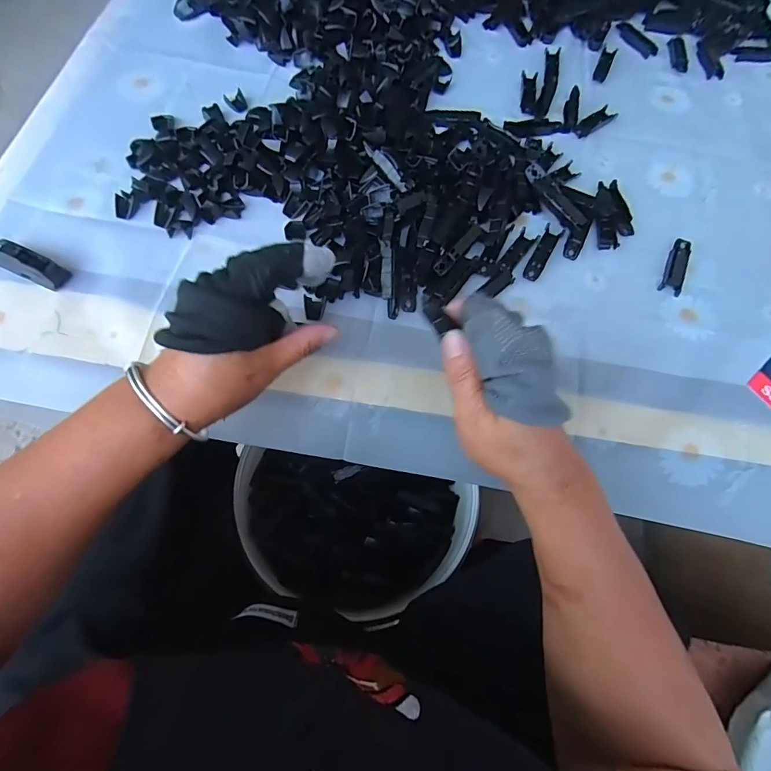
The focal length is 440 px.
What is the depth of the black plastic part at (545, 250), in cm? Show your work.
Opposite edges: (552, 232), (527, 280)
Actual span ≈ 5.1 cm
Span in the image = √((552 - 527)² + (280 - 232)²) = 54 px
Distance = focal length × actual span / span in the image = 440 × 5.1 / 54 = 41.6 cm
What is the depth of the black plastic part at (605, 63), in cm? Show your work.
Opposite edges: (609, 51), (597, 82)
Actual span ≈ 4.1 cm
Span in the image = √((609 - 597)² + (82 - 51)²) = 33 px
Distance = focal length × actual span / span in the image = 440 × 4.1 / 33 = 54.7 cm
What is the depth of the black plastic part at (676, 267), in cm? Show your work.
Opposite edges: (685, 239), (668, 289)
Actual span ≈ 4.9 cm
Span in the image = √((685 - 668)² + (289 - 239)²) = 53 px
Distance = focal length × actual span / span in the image = 440 × 4.9 / 53 = 40.7 cm
